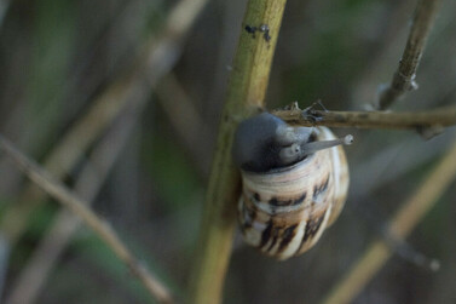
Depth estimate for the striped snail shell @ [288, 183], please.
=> 112 millimeters
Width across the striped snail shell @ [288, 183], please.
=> 13 millimeters
